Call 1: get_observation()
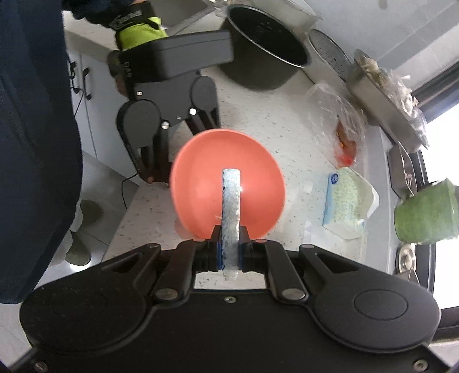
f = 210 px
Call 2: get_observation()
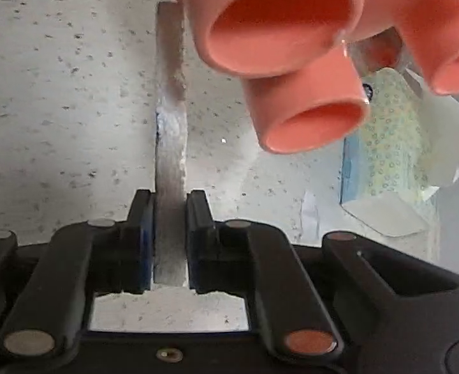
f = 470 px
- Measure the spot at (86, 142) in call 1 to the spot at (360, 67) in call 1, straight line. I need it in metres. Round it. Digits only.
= 1.01
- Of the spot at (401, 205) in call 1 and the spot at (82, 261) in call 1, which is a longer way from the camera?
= spot at (82, 261) in call 1
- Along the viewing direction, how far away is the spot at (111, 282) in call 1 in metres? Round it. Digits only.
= 0.06
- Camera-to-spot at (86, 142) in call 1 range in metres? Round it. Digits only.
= 0.75
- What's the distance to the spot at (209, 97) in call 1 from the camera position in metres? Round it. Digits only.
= 0.24
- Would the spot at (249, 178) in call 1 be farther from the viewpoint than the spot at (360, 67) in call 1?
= no
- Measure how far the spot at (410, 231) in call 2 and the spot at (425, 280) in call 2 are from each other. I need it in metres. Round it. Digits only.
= 0.35
